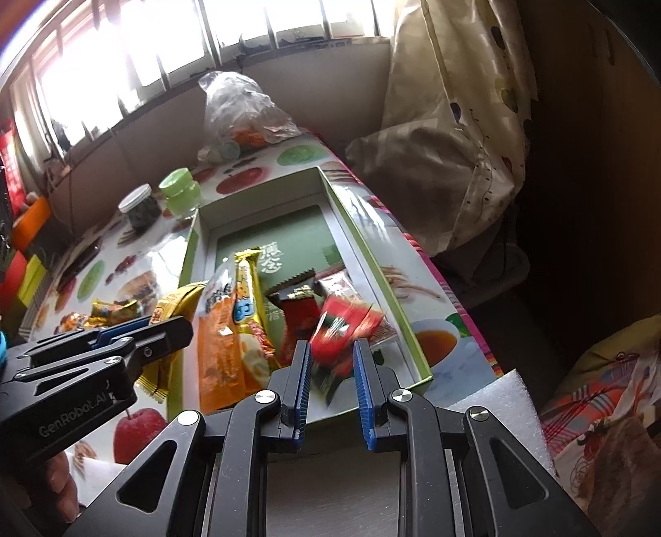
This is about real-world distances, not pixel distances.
The distance separating pixel (244, 255) and pixel (244, 400) is roughly 5.8 in.
The range from the camera to pixel (328, 239) is 9.0 in.
The nearer to the camera, of pixel (244, 255) and pixel (363, 310), is pixel (363, 310).
The real-world distance between pixel (363, 310) and pixel (534, 296) is approximately 30.0 in.
From the camera's viewpoint, the farther of pixel (530, 283) and pixel (219, 328) is pixel (530, 283).
Pixel (244, 400) lies at roughly 3.0 in from the camera.
The photo places pixel (534, 296) at a depth of 23.4 in.
Taking depth into account, pixel (328, 239) and pixel (219, 328) are 4.8 in apart.
